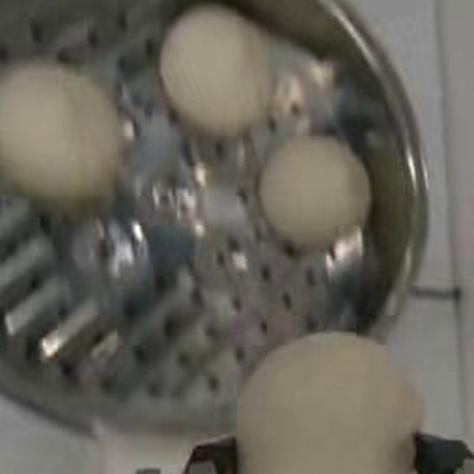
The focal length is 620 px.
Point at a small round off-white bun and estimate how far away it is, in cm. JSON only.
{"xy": [215, 53], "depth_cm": 37.0}
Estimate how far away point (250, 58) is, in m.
0.38
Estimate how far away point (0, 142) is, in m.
0.32
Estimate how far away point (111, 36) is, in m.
0.39
